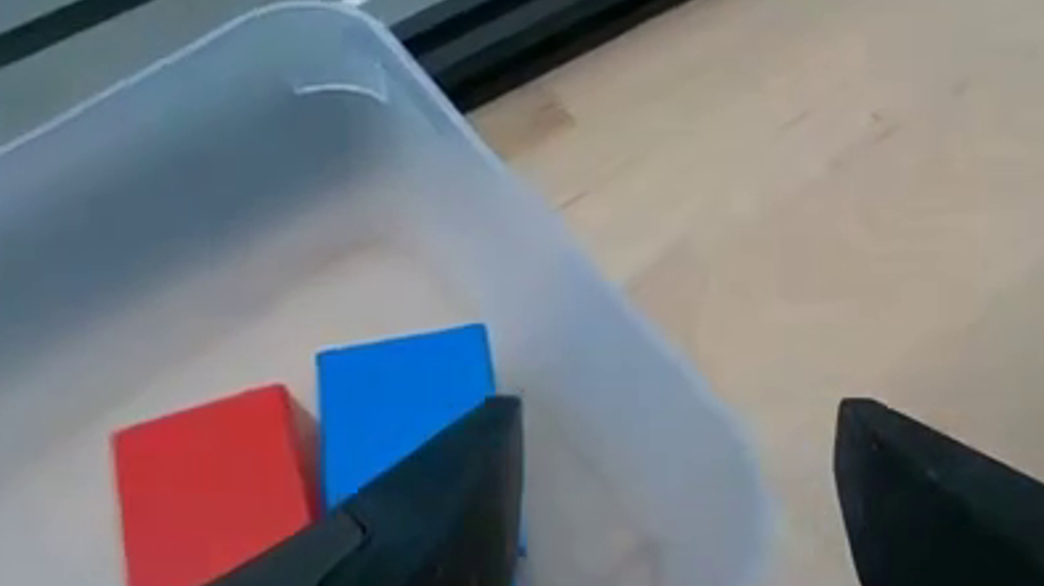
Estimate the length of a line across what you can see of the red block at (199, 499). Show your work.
Actual span ≈ 3.2 cm
Opposite edges: (122, 523), (317, 464)
Span in the image = √((317 - 122)² + (523 - 464)²) = 204 px
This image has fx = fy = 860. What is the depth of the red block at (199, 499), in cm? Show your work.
Depth = focal length × actual span / span in the image = 860 × 3.2 / 204 = 13.5 cm
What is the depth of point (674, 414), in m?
0.179
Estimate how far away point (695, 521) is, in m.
0.175
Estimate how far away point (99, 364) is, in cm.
18.6
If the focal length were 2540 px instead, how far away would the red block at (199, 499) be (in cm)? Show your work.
Depth = focal length × actual span / span in the image = 2540 × 3.2 / 204 = 39.8 cm
